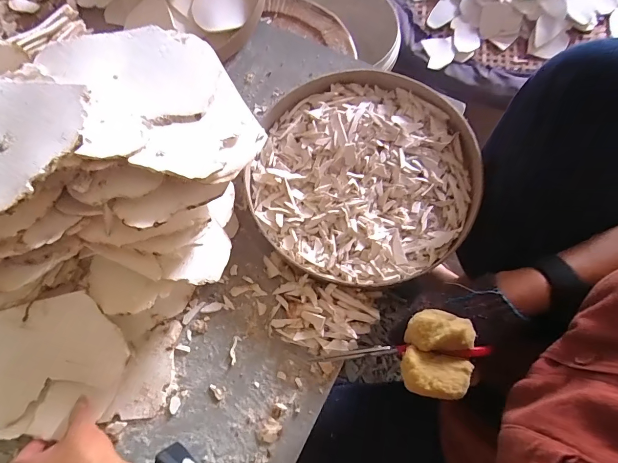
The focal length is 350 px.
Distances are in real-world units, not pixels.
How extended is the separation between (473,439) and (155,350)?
1.242 ft

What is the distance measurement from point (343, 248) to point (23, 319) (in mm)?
363

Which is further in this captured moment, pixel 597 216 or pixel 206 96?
pixel 597 216

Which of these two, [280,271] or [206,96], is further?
[280,271]

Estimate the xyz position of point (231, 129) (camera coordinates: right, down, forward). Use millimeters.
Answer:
(-79, -104, 354)

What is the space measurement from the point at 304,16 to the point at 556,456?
64.1cm

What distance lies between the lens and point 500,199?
452 millimetres

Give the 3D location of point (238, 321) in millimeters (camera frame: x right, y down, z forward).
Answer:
(-91, 115, 450)

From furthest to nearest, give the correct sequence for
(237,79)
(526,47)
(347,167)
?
(526,47)
(237,79)
(347,167)

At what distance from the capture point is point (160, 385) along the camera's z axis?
42.0 centimetres

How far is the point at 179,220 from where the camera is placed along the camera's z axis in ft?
1.219

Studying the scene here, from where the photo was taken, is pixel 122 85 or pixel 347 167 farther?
pixel 347 167

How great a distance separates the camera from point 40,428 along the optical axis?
38.8 cm

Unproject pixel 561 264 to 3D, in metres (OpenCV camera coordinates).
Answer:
(0.241, 0.031, 0.334)

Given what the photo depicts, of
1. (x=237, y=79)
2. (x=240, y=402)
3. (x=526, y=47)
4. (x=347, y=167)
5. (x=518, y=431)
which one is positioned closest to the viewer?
(x=518, y=431)

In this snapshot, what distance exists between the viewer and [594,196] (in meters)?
0.414

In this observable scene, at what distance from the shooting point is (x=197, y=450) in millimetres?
405

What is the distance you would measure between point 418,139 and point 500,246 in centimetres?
18.9

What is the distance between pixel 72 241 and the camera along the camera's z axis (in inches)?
13.61

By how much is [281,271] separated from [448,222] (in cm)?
22.8

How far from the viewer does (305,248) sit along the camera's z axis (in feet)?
1.484

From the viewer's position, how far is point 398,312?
2.678 ft

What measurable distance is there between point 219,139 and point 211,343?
25.3 centimetres
